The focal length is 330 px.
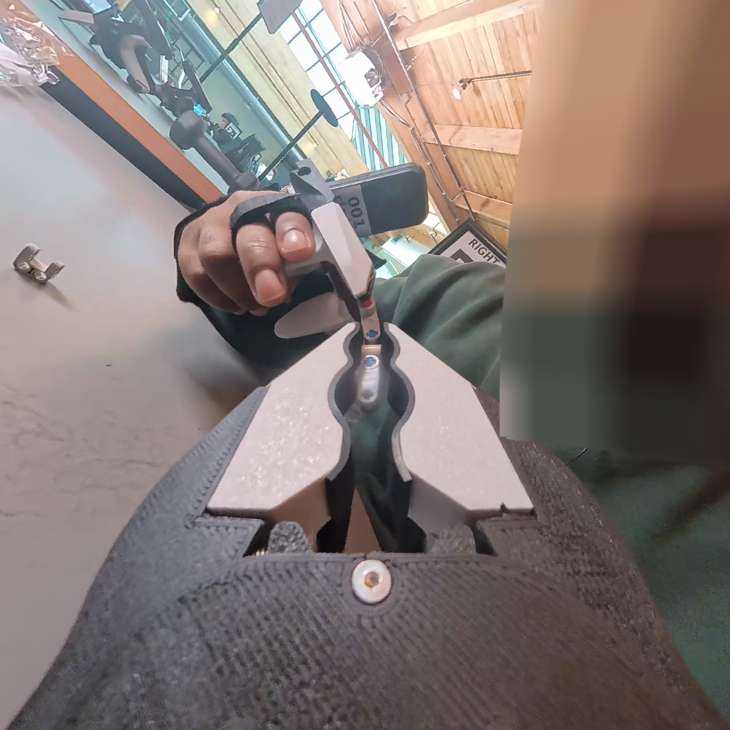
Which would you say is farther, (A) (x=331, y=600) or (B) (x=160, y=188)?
(B) (x=160, y=188)

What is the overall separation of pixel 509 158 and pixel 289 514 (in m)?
5.161

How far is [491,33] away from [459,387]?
4.586m

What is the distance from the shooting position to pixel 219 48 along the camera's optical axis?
410.7 centimetres

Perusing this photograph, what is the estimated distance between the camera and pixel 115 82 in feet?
1.790

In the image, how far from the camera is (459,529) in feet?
0.198

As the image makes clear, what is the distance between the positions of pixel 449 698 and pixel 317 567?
23mm

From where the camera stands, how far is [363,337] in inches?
5.29

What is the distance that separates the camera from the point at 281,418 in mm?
86

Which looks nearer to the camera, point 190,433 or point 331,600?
point 331,600

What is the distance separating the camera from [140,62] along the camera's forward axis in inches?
28.89

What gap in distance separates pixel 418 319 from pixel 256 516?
35.3cm

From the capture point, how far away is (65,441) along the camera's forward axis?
0.452ft

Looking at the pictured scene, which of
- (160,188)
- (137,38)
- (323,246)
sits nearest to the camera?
(323,246)

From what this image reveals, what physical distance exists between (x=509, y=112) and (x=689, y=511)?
478.5 cm

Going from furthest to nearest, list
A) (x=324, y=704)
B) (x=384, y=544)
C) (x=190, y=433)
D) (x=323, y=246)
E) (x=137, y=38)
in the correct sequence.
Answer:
(x=137, y=38) > (x=384, y=544) > (x=190, y=433) > (x=323, y=246) > (x=324, y=704)

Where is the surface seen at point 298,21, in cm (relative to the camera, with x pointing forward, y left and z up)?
(436.4, 88.3, 464.3)

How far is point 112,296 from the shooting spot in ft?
0.762

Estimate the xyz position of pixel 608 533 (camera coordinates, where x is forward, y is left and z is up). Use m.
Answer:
(0.060, -0.045, -0.031)

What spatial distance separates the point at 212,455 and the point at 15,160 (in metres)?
0.354

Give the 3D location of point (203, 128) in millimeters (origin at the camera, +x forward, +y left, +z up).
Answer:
(595, 292, 430)

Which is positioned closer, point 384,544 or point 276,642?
point 276,642

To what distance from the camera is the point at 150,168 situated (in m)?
0.536
